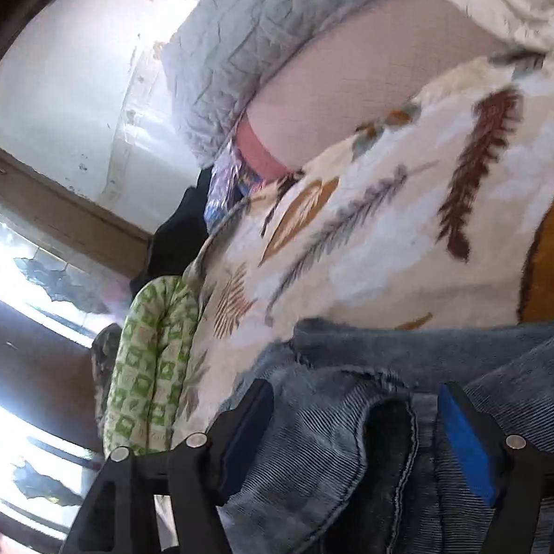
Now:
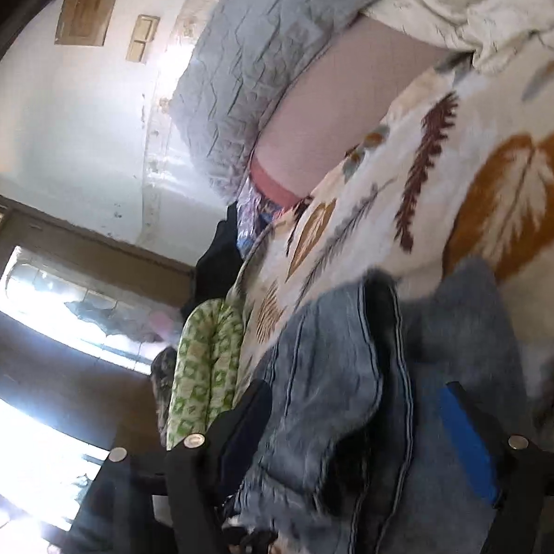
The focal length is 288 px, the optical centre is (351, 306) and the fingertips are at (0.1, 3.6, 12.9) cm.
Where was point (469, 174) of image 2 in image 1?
[552, 180]
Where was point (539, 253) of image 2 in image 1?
out of view
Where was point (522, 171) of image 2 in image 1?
out of view
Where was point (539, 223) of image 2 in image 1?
out of view
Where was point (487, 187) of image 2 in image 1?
out of view
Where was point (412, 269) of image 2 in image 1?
[471, 285]
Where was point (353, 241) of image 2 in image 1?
[368, 230]
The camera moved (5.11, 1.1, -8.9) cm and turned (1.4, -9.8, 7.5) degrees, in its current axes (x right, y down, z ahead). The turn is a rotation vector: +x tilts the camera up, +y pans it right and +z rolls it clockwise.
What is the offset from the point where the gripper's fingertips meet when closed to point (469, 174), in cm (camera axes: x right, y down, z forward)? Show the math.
In image 1: (552, 180)
Lens distortion: too large to triangulate
Depth by eye ≈ 21.8 cm
Right of the camera ≈ 10.3 cm
Down from the camera ≈ -11.6 cm
From the fingertips = (right, down, depth) - fingertips = (10.3, -11.6, 21.8) - (0.1, 3.6, 12.9) = (10.2, -15.2, 8.9) cm
Would the fingertips close on that exact spot? no
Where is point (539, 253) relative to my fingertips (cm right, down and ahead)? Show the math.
In image 1: out of view, so can't triangulate
Depth by eye ≈ 14.9 cm
Right of the camera ≈ 11.7 cm
Down from the camera ≈ -3.3 cm
From the fingertips = (right, down, depth) - fingertips = (11.7, -3.3, 14.9) - (0.1, 3.6, 12.9) = (11.6, -6.9, 2.0) cm
Would the fingertips close on that exact spot? no
